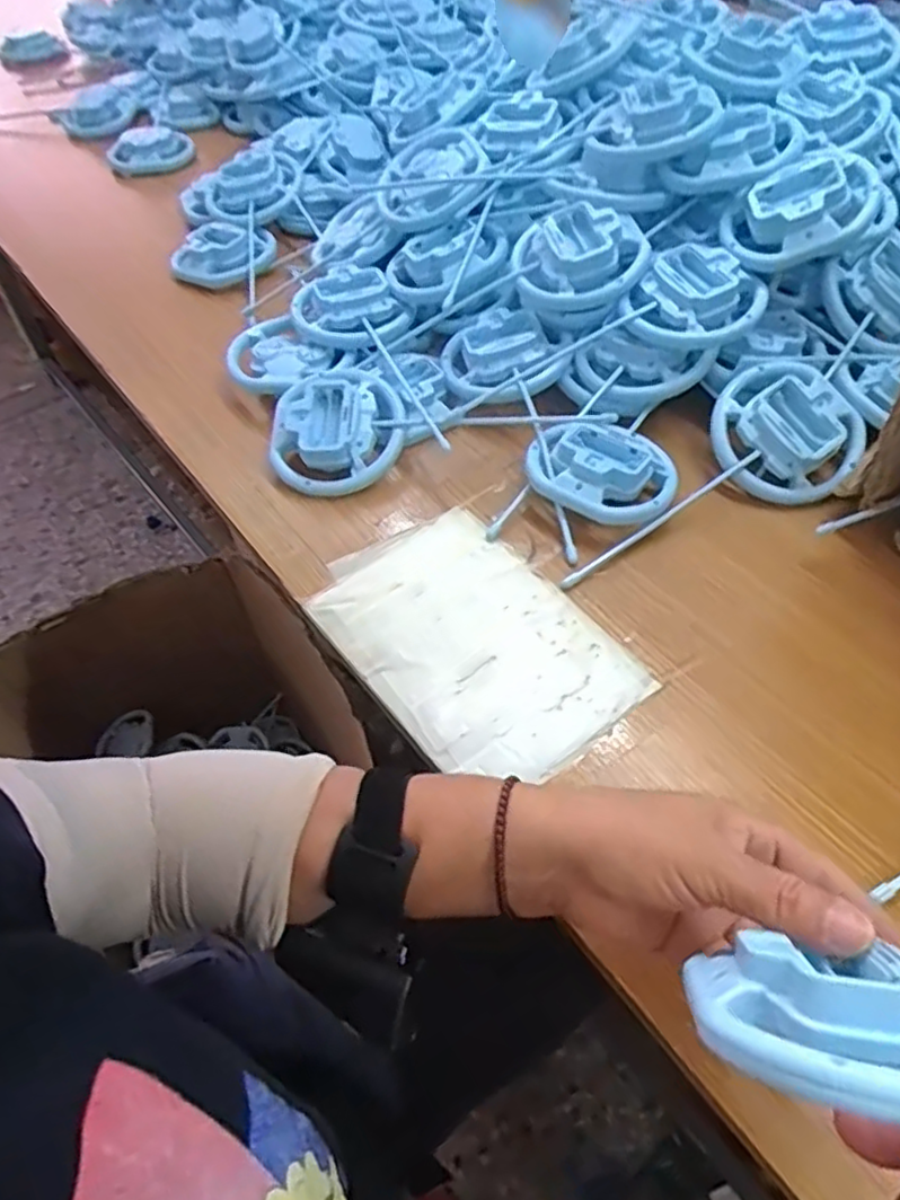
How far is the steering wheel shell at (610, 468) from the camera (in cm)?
51.9
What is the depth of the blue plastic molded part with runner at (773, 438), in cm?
50.9
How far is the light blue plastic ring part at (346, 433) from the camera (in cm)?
55.3
